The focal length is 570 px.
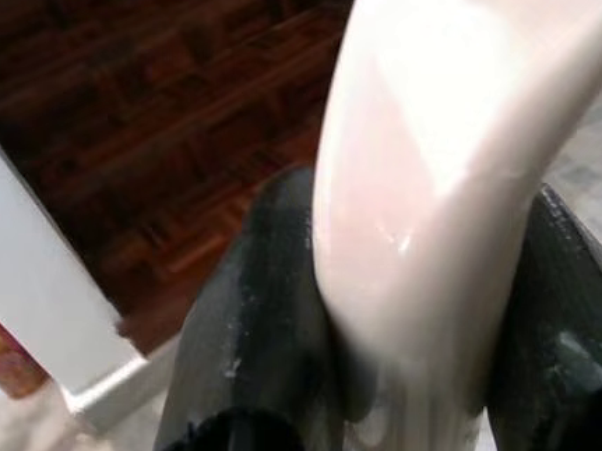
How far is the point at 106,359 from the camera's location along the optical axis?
1.005 m

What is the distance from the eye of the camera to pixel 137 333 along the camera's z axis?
1005mm

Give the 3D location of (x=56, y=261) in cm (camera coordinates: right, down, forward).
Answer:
(-37.7, 5.5, 89.7)

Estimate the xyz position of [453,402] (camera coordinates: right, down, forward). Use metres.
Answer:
(0.018, 0.021, 0.066)

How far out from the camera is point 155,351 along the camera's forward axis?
1036mm

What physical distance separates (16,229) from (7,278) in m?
0.078

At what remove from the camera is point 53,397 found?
1.167 meters

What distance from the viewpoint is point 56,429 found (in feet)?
3.615

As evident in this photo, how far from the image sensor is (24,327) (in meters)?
0.912

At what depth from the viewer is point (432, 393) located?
0.209 feet

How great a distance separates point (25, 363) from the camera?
3.816 ft

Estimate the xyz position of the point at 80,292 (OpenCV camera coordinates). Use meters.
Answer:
(-0.352, 0.106, 0.929)

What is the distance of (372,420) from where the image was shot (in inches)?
2.69
